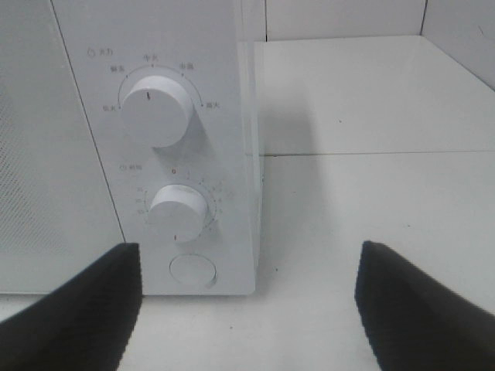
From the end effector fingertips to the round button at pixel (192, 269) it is 18.9 cm.
